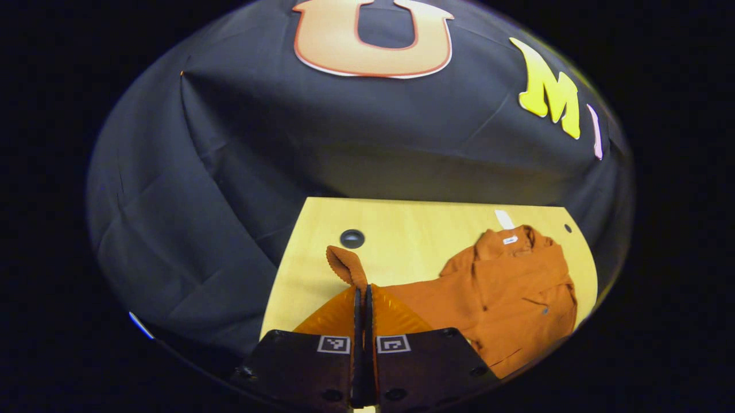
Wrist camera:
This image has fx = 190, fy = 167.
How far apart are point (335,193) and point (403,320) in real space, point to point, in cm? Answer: 40.5 cm
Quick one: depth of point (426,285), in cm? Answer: 31.0 cm
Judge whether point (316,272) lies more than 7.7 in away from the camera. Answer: yes
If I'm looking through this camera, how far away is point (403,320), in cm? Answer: 8.3 cm
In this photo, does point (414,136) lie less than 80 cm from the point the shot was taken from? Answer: yes
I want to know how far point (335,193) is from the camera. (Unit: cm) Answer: 45.8 cm
